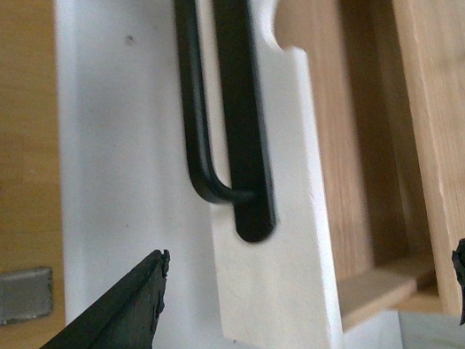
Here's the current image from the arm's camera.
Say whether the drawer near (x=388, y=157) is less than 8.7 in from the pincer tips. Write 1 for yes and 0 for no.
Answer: 0
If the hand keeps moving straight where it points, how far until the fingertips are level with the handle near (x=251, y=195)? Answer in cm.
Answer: It's 6.3 cm.
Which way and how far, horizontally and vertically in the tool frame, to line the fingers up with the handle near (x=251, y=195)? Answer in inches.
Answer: To center the handle near (x=251, y=195) on the tool axis, the gripper moves 0.6 in to the left and 0.9 in down.
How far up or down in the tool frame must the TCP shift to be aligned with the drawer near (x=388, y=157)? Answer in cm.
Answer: The TCP, moving up or down in the gripper's own frame to center on the drawer near (x=388, y=157), needs to go 9.5 cm down.
